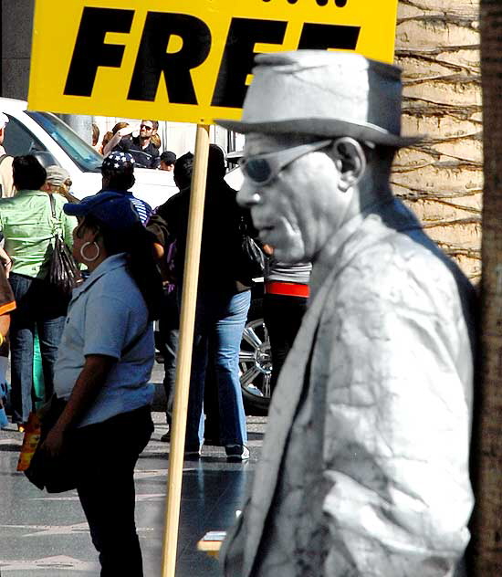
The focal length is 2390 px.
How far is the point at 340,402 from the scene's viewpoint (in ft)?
11.6

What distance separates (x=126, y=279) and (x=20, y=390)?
31.4ft

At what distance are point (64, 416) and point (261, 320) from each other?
1076cm

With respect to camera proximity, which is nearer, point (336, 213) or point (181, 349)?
point (336, 213)

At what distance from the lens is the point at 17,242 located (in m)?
18.2

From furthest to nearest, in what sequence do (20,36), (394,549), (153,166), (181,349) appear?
(20,36) > (153,166) > (181,349) > (394,549)

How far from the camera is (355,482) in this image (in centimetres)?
348

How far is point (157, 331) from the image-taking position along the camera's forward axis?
21.2 m

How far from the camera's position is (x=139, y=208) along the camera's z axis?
719 inches

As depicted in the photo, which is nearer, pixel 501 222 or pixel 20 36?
pixel 501 222

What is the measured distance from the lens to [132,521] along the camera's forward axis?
8.94 metres

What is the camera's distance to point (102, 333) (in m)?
8.61

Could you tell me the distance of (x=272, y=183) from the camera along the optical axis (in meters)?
3.89

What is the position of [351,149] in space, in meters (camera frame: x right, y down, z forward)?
(0.16, -0.22, 3.82)

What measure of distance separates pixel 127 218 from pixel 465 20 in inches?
124

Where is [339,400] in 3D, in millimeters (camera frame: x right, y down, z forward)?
(131, 165, 3528)

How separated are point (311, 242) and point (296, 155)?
0.15m

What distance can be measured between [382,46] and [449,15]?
1.01 m

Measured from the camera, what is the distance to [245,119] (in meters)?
3.98

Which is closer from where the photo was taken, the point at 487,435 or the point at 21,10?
the point at 487,435

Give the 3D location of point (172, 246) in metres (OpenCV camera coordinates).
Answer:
(-0.53, -0.29, 16.16)

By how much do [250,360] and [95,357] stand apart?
1052 cm

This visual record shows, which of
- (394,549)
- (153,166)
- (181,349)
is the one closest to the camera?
(394,549)
